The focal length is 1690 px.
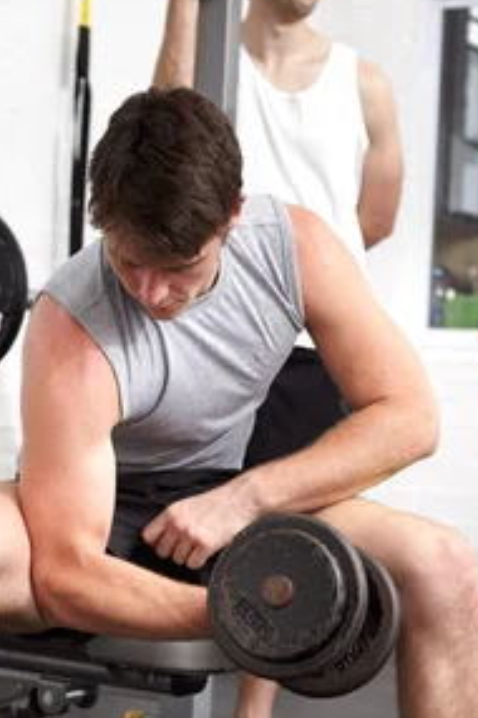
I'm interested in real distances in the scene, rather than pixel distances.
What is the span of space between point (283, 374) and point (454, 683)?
1002mm

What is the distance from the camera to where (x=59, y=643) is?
189 cm

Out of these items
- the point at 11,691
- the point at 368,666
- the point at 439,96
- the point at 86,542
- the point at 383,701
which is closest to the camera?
the point at 368,666

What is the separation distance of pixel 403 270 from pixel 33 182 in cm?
138

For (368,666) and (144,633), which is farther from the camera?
(144,633)

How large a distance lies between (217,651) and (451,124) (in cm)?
338

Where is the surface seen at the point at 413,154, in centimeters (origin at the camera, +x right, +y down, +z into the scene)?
(50, -59, 494)

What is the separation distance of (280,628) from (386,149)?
1617 millimetres

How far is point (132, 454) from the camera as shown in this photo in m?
2.01

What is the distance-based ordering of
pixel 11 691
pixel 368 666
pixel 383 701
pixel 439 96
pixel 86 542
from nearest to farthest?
pixel 368 666 → pixel 86 542 → pixel 11 691 → pixel 383 701 → pixel 439 96

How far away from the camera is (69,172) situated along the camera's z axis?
4026mm

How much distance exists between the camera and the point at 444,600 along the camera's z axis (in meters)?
1.77

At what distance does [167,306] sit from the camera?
1.81 meters

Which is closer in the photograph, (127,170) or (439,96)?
(127,170)

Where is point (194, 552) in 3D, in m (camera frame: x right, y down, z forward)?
(-0.05, 0.21, 1.84)

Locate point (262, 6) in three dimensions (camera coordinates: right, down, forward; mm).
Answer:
(40, -597, 2908)

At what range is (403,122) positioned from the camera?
490 cm

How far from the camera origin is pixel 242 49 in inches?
116

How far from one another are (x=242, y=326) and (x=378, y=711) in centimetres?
195

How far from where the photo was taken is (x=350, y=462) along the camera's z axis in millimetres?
1898

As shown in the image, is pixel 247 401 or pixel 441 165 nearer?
pixel 247 401

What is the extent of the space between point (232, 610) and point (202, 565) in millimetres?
368

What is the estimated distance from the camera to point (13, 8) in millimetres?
3829
